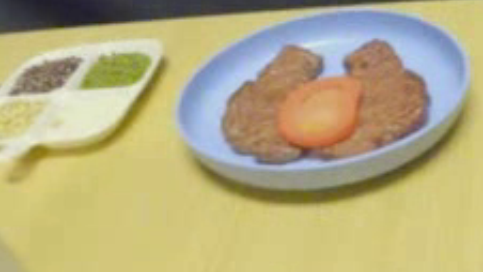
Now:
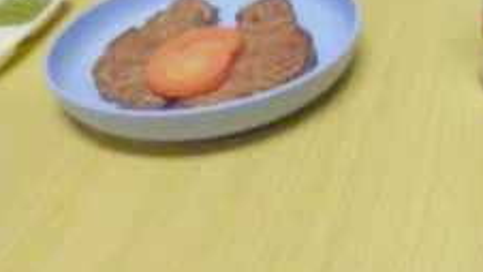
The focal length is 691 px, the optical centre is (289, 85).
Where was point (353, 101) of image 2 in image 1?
[472, 136]
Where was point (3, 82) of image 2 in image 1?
[124, 142]
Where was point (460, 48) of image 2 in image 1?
out of view
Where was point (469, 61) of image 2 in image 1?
out of view
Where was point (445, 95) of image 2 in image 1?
out of view
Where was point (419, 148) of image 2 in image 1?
out of view
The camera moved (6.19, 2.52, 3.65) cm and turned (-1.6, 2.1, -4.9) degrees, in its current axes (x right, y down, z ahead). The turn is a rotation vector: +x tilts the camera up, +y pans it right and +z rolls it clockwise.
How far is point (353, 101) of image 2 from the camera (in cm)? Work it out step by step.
Match in image 1: (472, 136)
Lens distortion: too large to triangulate
Depth ≈ 39.7 cm
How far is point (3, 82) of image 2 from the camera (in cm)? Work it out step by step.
Match in image 1: (124, 142)
Lens distortion: too large to triangulate
Depth ≈ 47.3 cm
